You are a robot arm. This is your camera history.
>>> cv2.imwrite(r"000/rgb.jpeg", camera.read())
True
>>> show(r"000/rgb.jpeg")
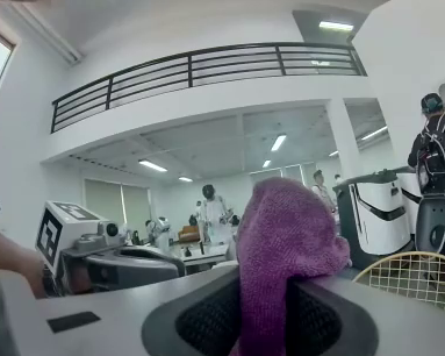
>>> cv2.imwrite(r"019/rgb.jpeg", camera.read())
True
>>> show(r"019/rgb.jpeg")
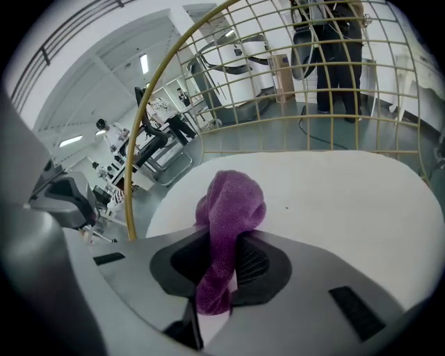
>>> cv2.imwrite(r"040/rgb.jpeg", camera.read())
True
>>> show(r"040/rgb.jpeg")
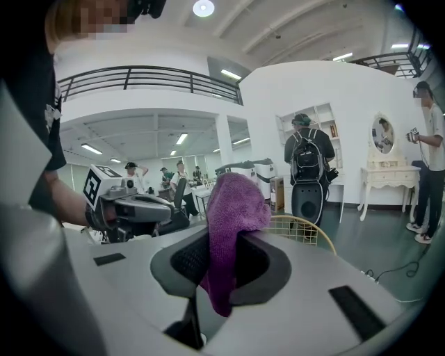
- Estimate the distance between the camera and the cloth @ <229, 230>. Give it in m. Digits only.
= 0.08
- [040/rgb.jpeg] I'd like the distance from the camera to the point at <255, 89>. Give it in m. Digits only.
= 2.38
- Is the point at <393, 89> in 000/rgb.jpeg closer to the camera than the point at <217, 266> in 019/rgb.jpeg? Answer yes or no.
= No.
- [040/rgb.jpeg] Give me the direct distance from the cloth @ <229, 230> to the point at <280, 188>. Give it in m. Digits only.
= 2.13
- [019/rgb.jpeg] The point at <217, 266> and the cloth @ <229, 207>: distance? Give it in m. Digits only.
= 0.06
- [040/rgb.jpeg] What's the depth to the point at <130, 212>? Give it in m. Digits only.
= 0.13
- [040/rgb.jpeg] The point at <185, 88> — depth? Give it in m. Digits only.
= 2.13
